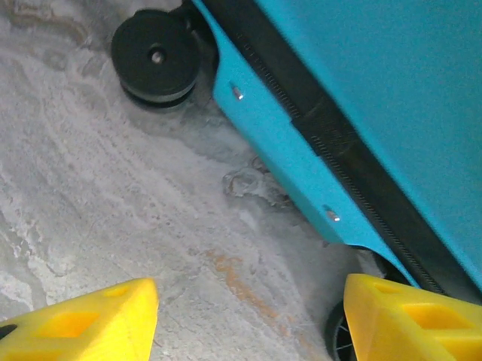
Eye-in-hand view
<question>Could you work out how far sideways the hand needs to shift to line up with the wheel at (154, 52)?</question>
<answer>left by 6.3 centimetres</answer>
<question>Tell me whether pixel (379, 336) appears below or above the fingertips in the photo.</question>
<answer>below</answer>
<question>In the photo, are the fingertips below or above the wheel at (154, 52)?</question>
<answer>below</answer>
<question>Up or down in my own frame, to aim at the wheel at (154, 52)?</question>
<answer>up</answer>
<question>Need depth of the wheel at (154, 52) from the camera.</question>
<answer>19.7 centimetres</answer>
